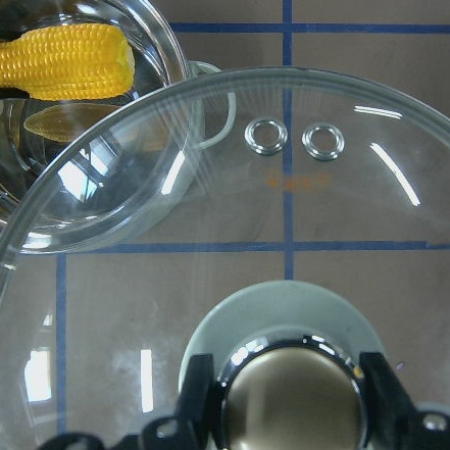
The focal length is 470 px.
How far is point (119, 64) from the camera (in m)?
0.355
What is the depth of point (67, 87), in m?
0.355
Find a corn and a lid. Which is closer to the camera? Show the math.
Corn: pixel (83, 61), depth ≈ 34.4 cm
Lid: pixel (416, 270), depth ≈ 51.2 cm
Comparison: 34.4 < 51.2
Closer: corn
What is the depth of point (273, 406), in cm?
13.1
